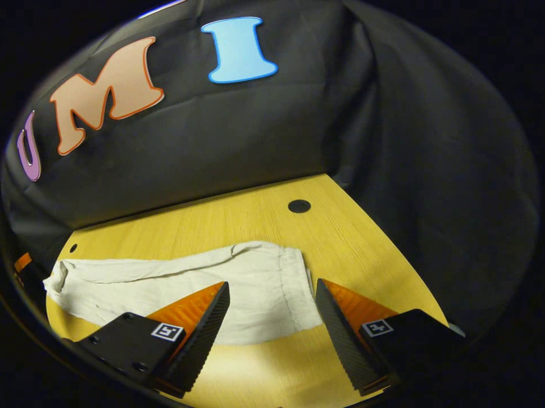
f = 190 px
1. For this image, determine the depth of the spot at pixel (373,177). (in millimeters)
roughly 616 millimeters
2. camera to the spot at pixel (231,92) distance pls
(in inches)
roughly 13.7 inches
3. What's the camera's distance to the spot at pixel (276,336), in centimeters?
roughly 18.6 centimeters
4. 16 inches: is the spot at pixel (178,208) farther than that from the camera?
yes
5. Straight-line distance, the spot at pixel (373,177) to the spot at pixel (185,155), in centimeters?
roughly 63.7 centimeters
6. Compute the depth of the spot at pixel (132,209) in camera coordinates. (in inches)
roughly 18.0 inches
